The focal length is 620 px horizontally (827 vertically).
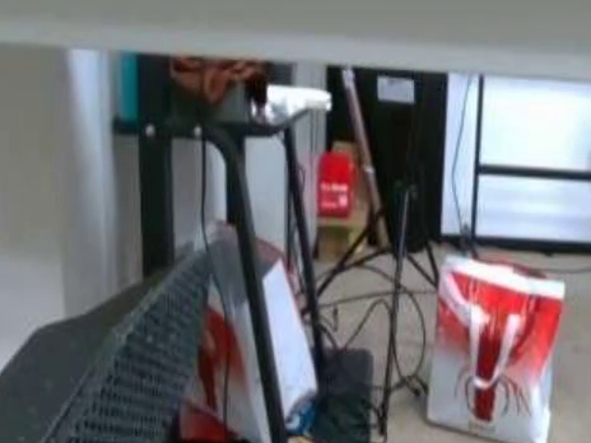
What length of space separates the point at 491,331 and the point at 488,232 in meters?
1.621

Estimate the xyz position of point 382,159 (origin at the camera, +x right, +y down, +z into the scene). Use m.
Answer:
(0.411, -0.212, 2.846)

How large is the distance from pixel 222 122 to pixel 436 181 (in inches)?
76.80

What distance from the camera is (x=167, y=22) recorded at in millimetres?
268

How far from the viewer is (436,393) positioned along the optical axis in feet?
4.795

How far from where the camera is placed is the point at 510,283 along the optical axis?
1361mm

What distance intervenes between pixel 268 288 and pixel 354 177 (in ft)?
5.430

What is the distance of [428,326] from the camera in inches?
76.88

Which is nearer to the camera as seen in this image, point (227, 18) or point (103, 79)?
point (227, 18)

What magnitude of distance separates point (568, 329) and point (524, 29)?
1972 mm

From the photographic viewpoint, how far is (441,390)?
4.764ft

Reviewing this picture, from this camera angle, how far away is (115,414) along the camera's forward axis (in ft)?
0.295

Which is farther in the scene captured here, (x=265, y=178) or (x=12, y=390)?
(x=265, y=178)

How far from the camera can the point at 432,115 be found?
2.761m

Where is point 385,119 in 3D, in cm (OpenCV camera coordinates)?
(41.7, -34.9, 280.9)

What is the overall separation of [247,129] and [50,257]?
31.4 cm

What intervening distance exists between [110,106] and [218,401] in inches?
17.73

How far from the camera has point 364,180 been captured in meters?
2.809

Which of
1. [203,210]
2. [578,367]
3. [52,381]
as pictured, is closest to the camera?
[52,381]

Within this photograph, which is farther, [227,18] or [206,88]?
[206,88]

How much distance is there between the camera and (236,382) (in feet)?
3.762

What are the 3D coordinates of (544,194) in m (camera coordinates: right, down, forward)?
(1.189, -0.099, 2.809)

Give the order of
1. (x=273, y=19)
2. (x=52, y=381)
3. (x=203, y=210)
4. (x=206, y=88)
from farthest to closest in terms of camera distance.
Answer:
(x=203, y=210) → (x=206, y=88) → (x=273, y=19) → (x=52, y=381)
